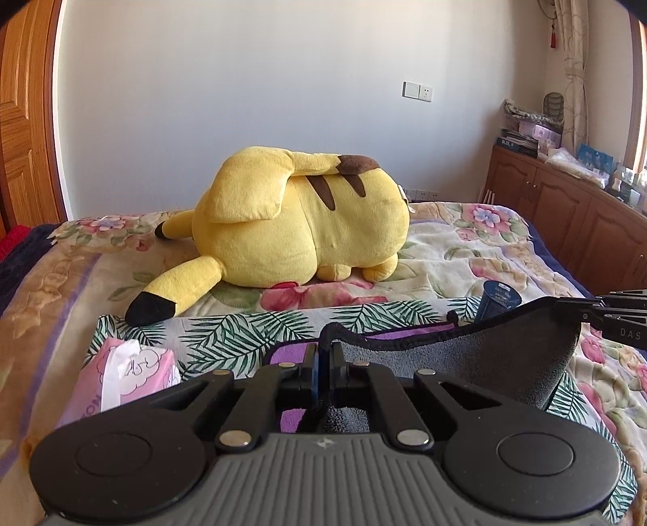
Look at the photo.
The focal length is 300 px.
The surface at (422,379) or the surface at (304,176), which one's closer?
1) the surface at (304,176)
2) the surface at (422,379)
2
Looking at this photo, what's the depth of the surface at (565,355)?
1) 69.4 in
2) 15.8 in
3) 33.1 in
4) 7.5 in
4
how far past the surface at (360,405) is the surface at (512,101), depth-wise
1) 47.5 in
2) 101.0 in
1
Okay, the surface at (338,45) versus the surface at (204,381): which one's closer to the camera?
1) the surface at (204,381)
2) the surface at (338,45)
1
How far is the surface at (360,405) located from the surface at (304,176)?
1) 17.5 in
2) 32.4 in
1
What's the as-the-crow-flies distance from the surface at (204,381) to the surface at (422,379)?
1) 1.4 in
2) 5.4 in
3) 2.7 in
3
